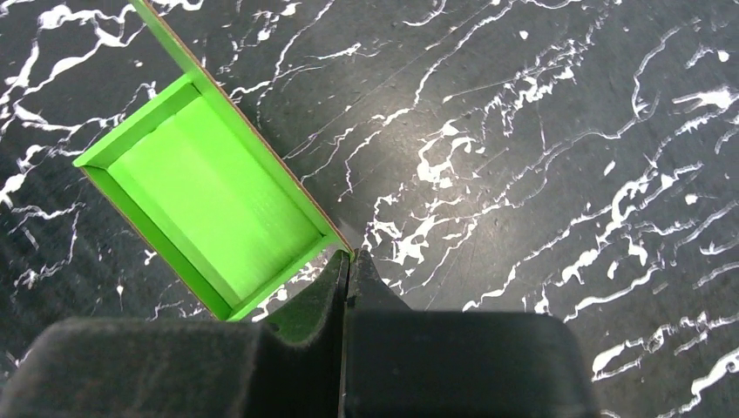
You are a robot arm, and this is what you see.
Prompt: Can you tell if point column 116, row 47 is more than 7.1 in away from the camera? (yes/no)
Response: Yes

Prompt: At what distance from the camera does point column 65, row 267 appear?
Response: 10.1 in

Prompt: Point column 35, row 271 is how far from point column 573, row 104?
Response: 14.9 in

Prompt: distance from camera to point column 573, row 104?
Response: 9.4 in

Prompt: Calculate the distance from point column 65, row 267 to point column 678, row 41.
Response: 16.8 in

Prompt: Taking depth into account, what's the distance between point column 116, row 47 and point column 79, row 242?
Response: 5.2 in

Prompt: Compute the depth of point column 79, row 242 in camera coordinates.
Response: 10.0 in

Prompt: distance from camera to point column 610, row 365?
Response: 10.4 in

